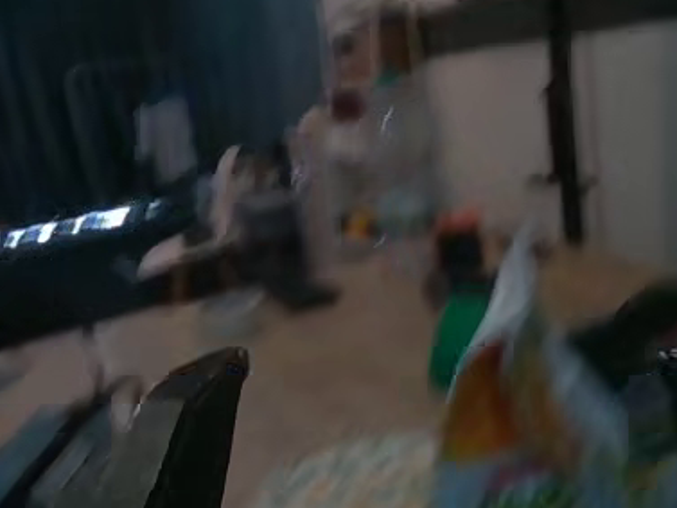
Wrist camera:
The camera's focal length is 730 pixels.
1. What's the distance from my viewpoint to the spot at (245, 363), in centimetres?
11.2
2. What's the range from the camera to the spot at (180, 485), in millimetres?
81
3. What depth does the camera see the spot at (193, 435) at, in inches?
3.4
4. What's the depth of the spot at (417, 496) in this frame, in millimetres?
520
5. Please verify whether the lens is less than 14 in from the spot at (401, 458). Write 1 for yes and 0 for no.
0
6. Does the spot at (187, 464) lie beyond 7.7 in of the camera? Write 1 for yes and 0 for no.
0
